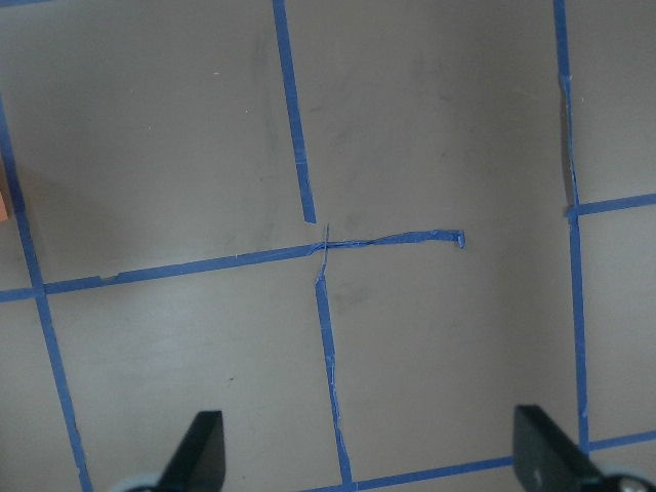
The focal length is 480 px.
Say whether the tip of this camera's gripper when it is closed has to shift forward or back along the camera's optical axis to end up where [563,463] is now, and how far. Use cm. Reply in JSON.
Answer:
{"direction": "back", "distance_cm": 4.7}

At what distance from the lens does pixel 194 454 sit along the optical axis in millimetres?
119

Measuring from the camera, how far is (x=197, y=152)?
15.90 inches

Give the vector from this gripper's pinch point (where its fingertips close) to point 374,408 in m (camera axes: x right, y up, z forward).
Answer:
(0.030, -0.096, 0.292)

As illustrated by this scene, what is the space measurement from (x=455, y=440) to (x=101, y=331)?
345mm

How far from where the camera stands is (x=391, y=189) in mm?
419

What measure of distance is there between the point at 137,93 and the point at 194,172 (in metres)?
0.078

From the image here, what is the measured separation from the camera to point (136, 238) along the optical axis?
0.412 m

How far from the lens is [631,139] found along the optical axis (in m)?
0.424

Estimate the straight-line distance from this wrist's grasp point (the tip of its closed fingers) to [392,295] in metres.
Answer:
0.279

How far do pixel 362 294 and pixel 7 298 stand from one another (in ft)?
1.017

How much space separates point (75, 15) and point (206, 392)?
33.7cm

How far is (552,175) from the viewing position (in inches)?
16.77

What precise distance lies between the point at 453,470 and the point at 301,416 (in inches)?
6.32

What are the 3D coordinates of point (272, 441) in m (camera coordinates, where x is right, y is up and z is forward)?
(-0.055, -0.185, 0.450)

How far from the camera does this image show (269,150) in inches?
16.04

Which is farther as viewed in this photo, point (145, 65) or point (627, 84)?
point (627, 84)

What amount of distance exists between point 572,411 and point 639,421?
7.2 cm

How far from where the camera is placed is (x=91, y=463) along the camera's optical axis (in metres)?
0.442

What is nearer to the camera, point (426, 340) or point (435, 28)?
point (435, 28)

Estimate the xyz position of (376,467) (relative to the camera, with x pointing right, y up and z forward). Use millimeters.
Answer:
(45, -215, 462)

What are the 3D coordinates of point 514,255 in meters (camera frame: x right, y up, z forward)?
(0.168, -0.009, 0.436)

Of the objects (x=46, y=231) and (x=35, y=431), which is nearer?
(x=46, y=231)

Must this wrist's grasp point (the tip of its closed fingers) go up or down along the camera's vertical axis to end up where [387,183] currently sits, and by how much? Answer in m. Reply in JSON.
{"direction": "up", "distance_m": 0.112}

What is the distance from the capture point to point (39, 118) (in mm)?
391
